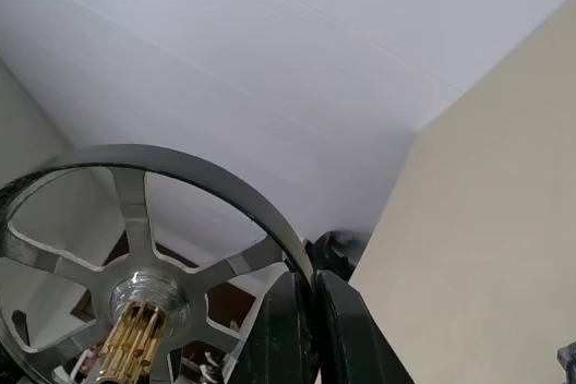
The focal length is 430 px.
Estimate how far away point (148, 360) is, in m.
0.098
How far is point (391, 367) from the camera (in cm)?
6.8
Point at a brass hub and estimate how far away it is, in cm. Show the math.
Position in the image: (140, 306)
Opposite edges: (105, 342), (152, 360)
Span in pixels = √((152 − 105)² + (360 − 342)²) = 50 px
Real span ≈ 1.1 cm
Depth = focal length × real span / span in pixels = 430 × 1.1 / 50 = 9.5 cm
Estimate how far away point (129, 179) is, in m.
0.091
